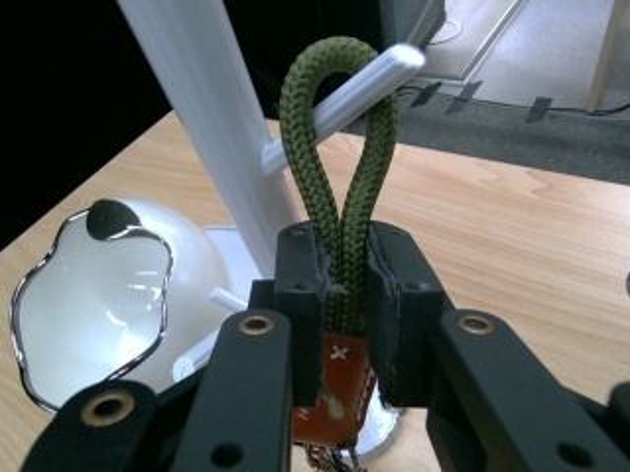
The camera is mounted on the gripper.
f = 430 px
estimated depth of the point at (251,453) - 1.9 inches
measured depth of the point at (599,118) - 51.2 inches
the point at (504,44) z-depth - 66.8 inches
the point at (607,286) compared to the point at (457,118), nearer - the point at (607,286)
